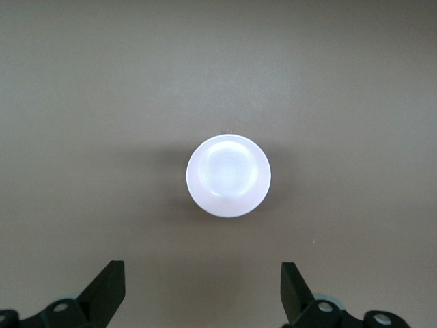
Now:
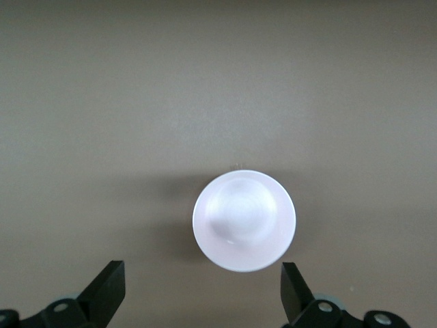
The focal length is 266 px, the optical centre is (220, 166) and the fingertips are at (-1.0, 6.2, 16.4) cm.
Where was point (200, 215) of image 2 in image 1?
[193, 171]
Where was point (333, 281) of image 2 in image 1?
[299, 235]
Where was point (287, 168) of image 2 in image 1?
[270, 137]
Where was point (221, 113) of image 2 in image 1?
[217, 84]
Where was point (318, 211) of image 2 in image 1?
[291, 176]
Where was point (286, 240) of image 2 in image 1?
[261, 196]
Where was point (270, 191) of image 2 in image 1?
[253, 155]
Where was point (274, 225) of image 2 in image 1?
[254, 183]
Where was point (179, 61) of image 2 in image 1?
[185, 35]
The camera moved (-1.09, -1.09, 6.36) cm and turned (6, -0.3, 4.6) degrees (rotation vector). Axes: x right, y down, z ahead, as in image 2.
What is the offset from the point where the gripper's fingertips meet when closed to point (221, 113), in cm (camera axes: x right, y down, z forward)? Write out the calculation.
Same point in image 1: (217, 84)
Lens distortion: small
Without the rotation = (217, 84) rotated by (-6, 0.3, -4.6) degrees = (213, 114)
Disparity in x = 213 − 221 = -8 px, too small to triangulate
Estimated depth ≈ 33.8 cm
Right of the camera ≈ 0.1 cm
Down from the camera ≈ -6.9 cm
Offset = (right, down, depth) − fingertips = (0.1, -6.9, 33.8) − (-1.0, 6.2, 16.4) = (1.1, -13.1, 17.4) cm
Is that point where the fingertips would close? no
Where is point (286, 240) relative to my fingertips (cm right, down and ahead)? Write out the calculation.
Same point in image 1: (261, 196)
Lens distortion: small, but there's too little parallax to triangulate reliably
Estimated depth ≈ 31.1 cm
Right of the camera = (x − centre x) × depth / focal length = (286 − 220) × 31.1 / 266 = 7.7 cm
Down from the camera = (y − centre y) × depth / focal length = (240 − 166) × 31.1 / 266 = 8.7 cm
Offset = (right, down, depth) − fingertips = (7.7, 8.7, 31.1) − (-1.0, 6.2, 16.4) = (8.7, 2.5, 14.7) cm
Is that point where the fingertips would close? no
